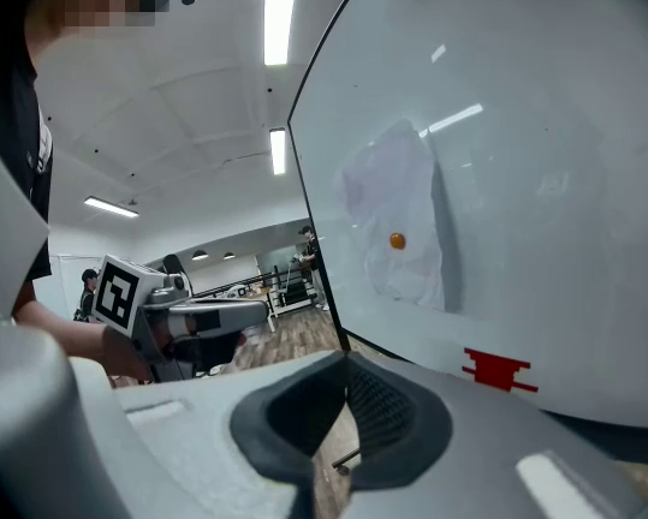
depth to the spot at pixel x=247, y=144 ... 3386 millimeters
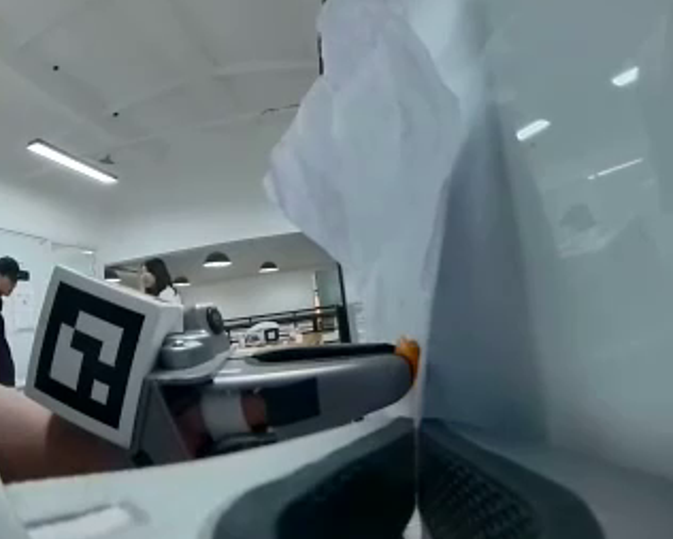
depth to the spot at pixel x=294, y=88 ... 3810 millimeters
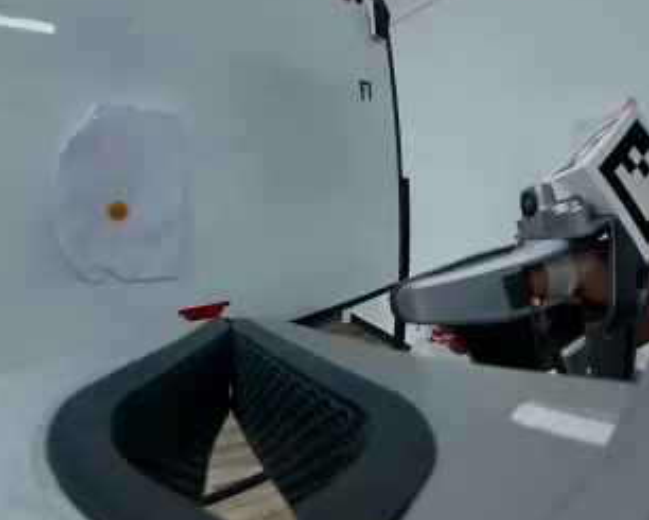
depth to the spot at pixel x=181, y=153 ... 496 millimeters
